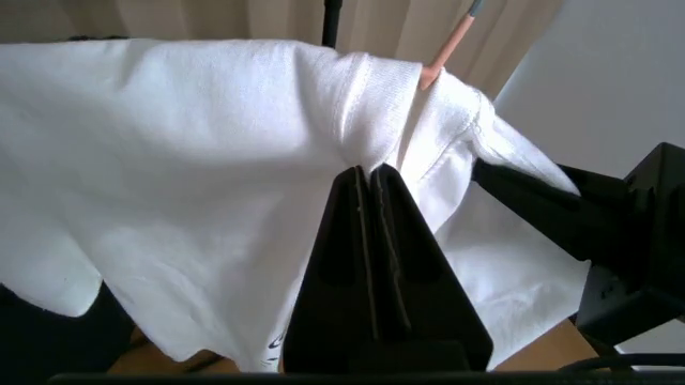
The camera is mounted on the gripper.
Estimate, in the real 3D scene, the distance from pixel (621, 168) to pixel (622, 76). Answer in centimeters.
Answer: 27.4 cm
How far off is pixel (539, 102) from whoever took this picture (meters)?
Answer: 1.226 m
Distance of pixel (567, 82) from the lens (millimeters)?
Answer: 1118 mm
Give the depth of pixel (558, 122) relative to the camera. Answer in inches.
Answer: 46.7 in
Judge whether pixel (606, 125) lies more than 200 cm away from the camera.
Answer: no
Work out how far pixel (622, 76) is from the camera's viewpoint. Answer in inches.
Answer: 38.3 in
